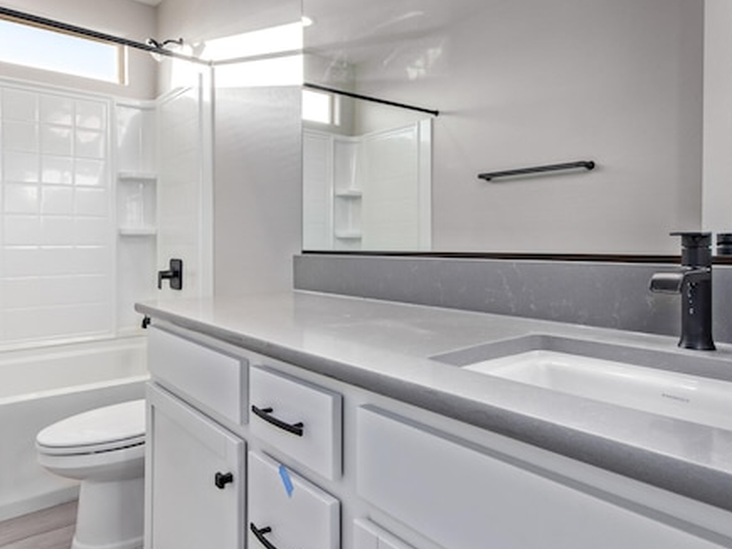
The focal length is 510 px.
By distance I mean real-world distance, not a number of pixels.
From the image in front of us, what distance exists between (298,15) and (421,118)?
2.71ft

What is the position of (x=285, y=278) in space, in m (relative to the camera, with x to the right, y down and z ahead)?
(-0.33, 0.01, 2.04)

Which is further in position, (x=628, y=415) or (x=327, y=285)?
(x=327, y=285)

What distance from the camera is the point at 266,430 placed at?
981 mm

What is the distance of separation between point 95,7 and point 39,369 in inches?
82.6

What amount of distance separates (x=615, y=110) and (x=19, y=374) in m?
2.98

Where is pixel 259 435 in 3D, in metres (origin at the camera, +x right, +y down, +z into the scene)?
(-0.21, 0.31, 1.01)

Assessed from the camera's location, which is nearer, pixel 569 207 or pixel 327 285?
pixel 569 207

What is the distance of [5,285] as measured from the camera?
106 inches

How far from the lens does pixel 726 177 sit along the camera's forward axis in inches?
36.2

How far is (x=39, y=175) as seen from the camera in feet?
9.02

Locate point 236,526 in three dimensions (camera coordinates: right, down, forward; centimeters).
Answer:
(-27, 52, 109)

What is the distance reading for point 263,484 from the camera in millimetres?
1000

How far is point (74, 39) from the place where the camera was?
2880 millimetres

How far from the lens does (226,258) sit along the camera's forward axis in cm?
236

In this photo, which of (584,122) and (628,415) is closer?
(628,415)

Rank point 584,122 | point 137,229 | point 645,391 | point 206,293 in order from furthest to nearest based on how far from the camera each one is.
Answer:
point 137,229
point 206,293
point 584,122
point 645,391

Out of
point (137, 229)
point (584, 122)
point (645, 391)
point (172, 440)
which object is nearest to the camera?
point (645, 391)

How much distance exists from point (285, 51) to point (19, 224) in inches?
72.0

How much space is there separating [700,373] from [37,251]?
307cm

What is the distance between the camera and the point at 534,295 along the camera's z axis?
117cm

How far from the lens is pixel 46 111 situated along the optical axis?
274 cm

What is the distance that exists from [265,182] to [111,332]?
1.59 metres
